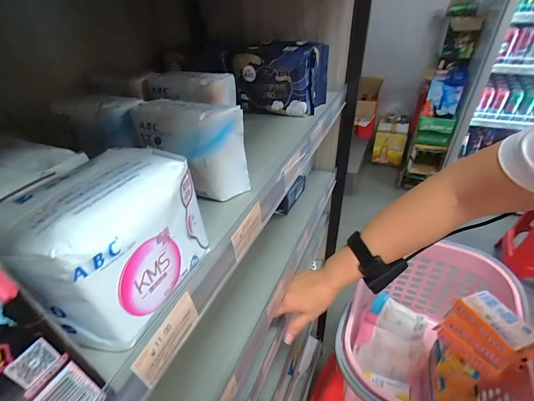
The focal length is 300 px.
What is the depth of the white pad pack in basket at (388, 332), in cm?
71.0
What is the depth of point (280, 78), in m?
0.45
